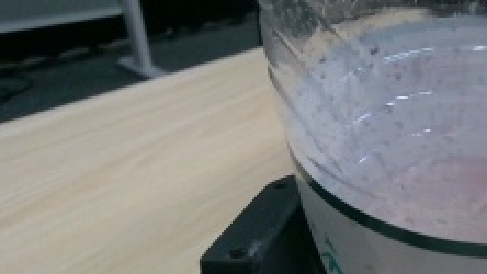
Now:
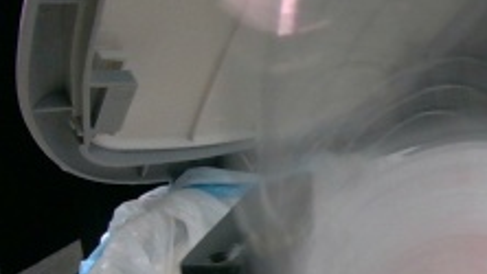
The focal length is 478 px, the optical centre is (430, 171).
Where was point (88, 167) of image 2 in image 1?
out of view
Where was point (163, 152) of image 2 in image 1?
out of view
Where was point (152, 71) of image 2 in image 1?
out of view
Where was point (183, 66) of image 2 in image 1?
out of view
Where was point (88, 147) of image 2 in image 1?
out of view
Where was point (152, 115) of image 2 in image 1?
out of view
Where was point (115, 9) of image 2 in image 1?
out of view
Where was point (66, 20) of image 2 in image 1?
out of view
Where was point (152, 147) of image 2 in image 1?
out of view
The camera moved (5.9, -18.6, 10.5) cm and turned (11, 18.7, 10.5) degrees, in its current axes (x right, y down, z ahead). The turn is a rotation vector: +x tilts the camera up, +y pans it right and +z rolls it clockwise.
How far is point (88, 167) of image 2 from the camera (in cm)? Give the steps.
Match in image 1: out of view, so can't triangulate
Estimated depth ≈ 16.8 cm
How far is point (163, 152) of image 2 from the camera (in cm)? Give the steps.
Match in image 1: out of view, so can't triangulate
Estimated depth ≈ 19.1 cm
